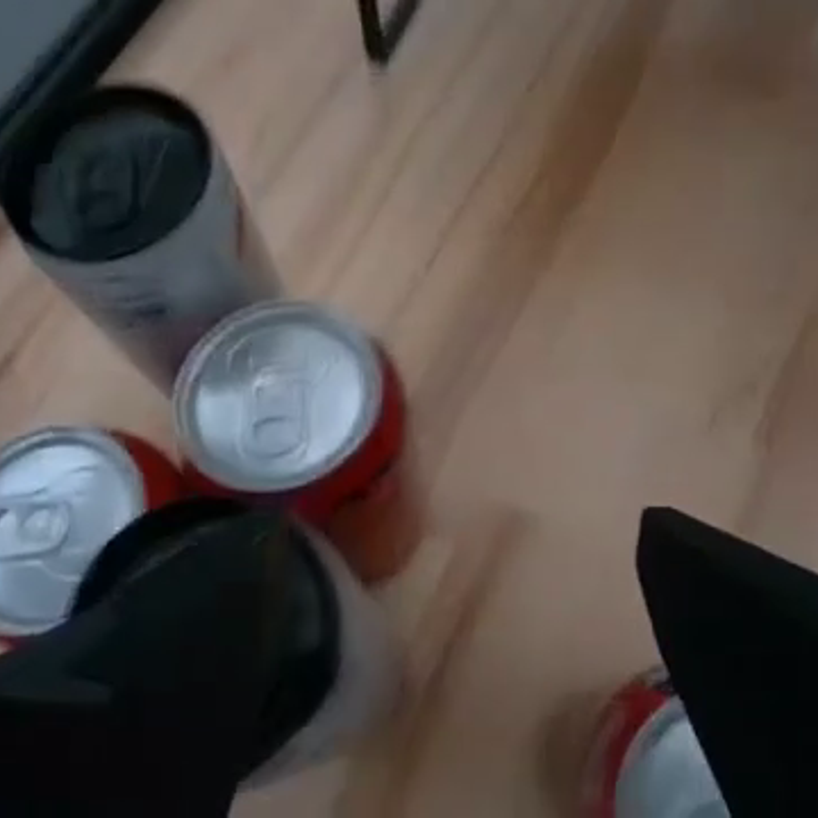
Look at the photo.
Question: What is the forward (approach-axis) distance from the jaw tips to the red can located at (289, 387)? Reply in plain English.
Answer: To be level with the red can located at (289, 387), the gripper must still advance 8.2 cm.

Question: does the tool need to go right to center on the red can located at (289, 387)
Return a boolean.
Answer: False

